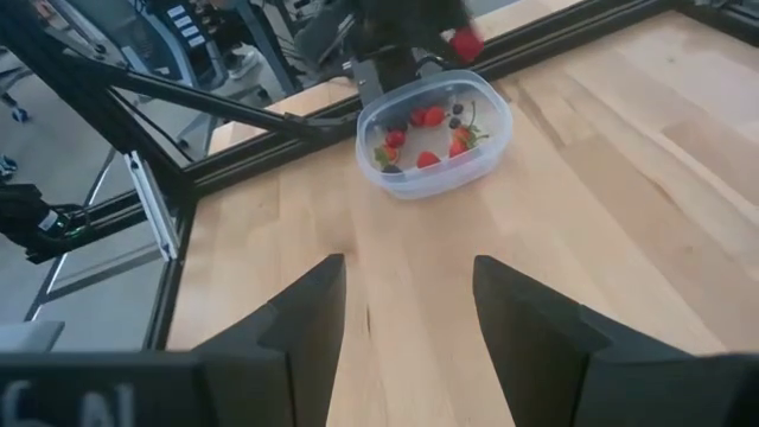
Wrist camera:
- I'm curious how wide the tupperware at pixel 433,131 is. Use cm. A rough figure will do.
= 18
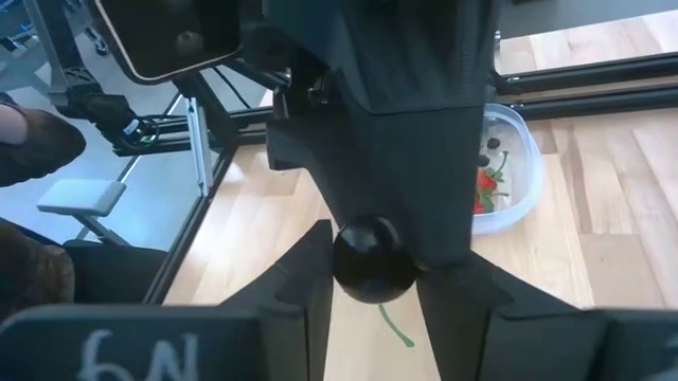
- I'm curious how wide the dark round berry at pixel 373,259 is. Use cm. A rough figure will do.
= 2
